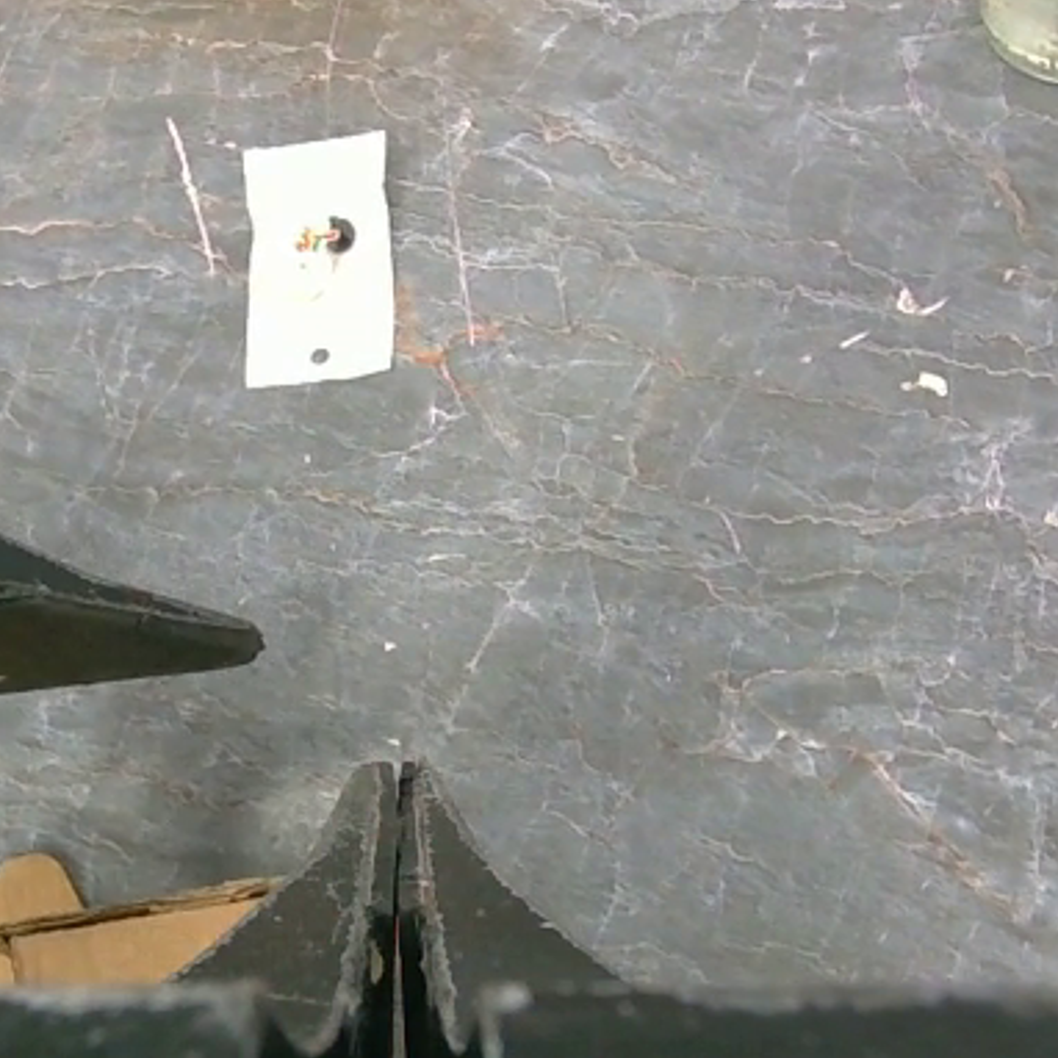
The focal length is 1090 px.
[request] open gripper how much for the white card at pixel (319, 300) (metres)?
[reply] 0.042
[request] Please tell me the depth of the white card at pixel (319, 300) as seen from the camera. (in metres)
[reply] 0.324
